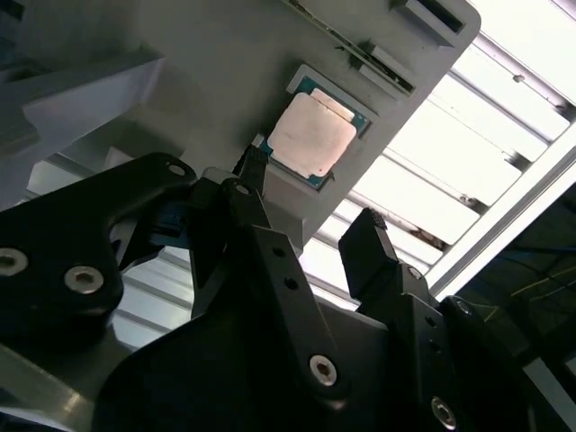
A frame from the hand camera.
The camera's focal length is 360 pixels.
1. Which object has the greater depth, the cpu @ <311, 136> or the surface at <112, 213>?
the cpu @ <311, 136>
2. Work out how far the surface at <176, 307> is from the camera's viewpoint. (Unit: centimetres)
31.1 centimetres
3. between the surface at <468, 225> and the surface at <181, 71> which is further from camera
the surface at <468, 225>
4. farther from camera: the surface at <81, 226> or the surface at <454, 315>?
the surface at <454, 315>
